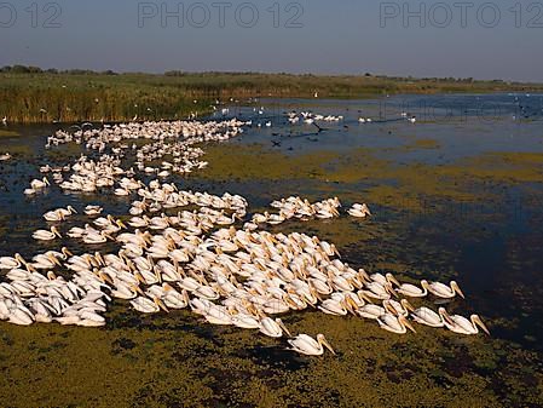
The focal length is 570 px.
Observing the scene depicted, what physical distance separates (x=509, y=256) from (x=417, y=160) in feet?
48.2

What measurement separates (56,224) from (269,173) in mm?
10127

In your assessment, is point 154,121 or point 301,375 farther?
point 154,121

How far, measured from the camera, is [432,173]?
80.0 ft

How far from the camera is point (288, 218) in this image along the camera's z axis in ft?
53.9

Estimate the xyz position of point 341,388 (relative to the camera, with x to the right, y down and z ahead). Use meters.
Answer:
(0.98, 2.56, 7.97)

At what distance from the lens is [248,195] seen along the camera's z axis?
19.6 m

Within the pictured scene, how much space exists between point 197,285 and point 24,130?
29.3 metres

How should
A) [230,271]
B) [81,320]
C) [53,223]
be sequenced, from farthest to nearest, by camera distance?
[53,223]
[230,271]
[81,320]

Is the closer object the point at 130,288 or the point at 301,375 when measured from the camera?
the point at 301,375

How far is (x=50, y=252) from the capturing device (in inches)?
481

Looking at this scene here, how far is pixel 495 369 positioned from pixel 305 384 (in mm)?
2905

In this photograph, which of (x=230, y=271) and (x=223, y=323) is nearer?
(x=223, y=323)

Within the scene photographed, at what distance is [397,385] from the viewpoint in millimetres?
8081

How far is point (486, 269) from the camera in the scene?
506 inches

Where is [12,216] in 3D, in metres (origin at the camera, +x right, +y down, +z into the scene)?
(-7.45, 0.35, 16.21)

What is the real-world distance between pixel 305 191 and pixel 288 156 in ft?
27.5

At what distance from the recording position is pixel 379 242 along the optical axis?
14452mm

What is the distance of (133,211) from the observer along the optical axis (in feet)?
54.2

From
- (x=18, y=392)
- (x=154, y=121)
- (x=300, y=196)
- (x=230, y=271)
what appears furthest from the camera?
(x=154, y=121)

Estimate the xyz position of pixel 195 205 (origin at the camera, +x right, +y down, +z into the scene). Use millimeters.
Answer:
(-2371, 37, 17662)

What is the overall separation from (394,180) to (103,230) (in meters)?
12.4

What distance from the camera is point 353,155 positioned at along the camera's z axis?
2904 cm
